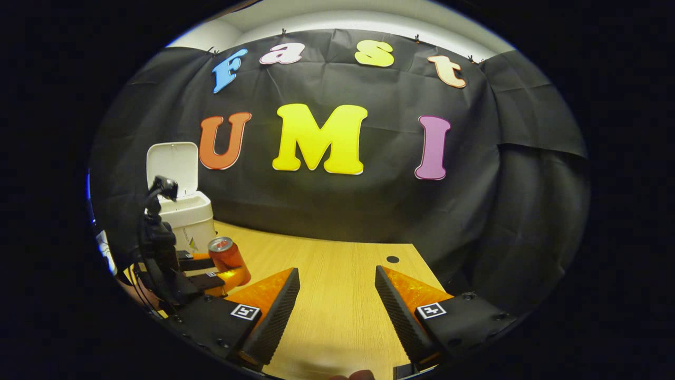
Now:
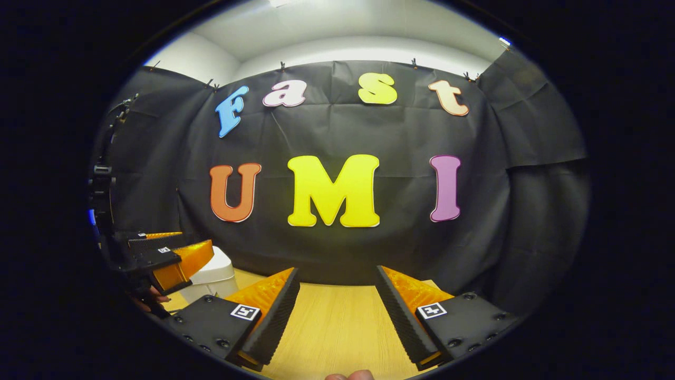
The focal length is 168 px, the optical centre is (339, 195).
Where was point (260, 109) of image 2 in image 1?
[256, 67]
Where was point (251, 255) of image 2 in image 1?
[234, 203]
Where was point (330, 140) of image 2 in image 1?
[321, 91]
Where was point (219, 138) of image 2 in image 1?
[213, 93]
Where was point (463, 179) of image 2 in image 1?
[451, 143]
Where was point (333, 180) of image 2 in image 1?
[320, 126]
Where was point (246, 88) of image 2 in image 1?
[244, 51]
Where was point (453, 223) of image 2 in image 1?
[438, 184]
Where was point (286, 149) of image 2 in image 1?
[277, 99]
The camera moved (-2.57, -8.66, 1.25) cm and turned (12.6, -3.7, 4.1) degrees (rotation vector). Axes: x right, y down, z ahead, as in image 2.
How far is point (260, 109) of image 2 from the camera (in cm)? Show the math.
Same point in image 1: (256, 67)
Lens distortion: too large to triangulate
Estimated depth ≈ 67.2 cm
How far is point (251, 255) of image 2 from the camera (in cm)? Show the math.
Same point in image 1: (234, 203)
Lens distortion: too large to triangulate
Estimated depth ≈ 65.6 cm
